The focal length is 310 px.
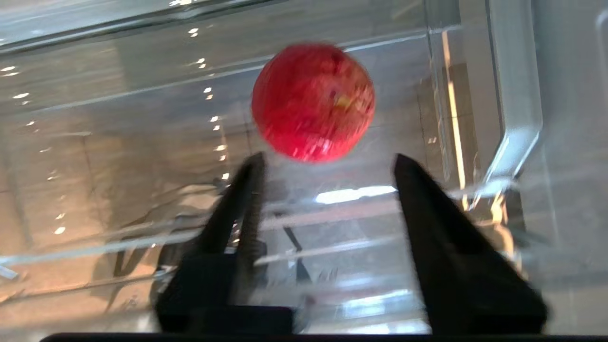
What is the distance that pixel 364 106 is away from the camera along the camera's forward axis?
18.1cm

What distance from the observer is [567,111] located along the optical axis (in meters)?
0.179

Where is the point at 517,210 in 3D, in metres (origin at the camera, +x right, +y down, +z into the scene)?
(0.179, 0.032, 0.253)

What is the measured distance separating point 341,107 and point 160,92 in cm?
22.0

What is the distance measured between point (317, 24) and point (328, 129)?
173mm

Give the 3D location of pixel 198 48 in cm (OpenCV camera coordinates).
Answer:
(-10.4, -12.3, 30.4)

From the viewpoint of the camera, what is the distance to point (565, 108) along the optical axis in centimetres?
17.9

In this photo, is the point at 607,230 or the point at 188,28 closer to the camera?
the point at 607,230

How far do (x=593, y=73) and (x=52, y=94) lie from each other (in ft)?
1.432

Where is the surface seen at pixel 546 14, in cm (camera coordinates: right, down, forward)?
(14.2, -9.2, 17.7)

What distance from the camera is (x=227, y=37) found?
302 mm

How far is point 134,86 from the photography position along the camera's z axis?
0.310 m

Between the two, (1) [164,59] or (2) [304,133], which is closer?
(2) [304,133]

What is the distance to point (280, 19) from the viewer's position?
0.981ft

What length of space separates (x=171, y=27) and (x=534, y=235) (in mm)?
373

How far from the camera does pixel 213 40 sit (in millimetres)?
303

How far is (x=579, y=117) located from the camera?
6.78 inches

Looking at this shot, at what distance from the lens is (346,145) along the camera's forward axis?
184 millimetres

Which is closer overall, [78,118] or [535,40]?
[535,40]

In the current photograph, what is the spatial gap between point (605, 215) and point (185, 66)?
0.345 metres

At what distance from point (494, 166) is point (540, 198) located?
0.146 feet
